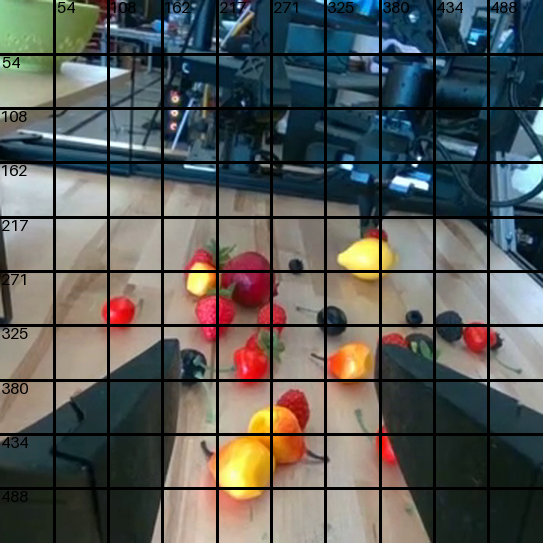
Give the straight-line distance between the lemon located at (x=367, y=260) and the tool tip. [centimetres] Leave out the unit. 43.0
